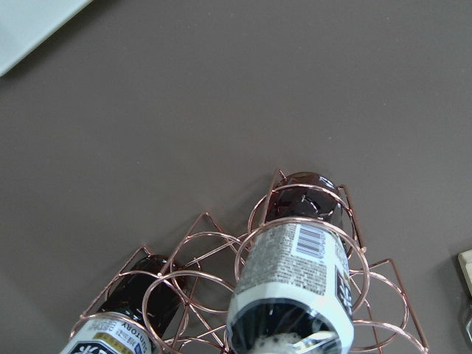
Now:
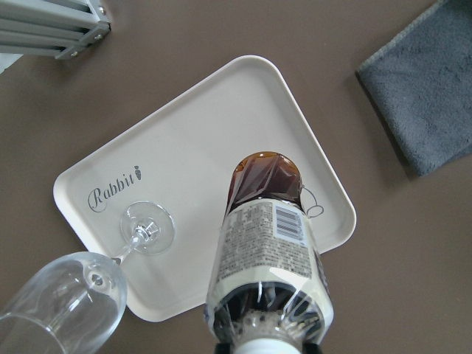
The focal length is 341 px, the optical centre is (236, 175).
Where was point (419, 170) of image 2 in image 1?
out of view
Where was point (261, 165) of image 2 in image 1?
moved
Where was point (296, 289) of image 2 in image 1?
moved
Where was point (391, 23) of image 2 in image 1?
out of view
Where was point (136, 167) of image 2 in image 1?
out of view
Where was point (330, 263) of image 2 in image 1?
out of view
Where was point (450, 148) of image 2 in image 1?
out of view
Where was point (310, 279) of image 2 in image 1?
moved
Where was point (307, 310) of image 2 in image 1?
moved
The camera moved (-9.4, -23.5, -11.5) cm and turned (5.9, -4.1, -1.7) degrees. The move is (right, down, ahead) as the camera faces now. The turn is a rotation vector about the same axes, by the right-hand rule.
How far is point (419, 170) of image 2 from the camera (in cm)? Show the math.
In image 1: out of view, so can't triangulate
Depth by eye ≈ 33.5 cm
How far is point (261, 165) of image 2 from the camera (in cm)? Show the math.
In image 1: it moved, so can't triangulate
Depth by eye ≈ 25.5 cm
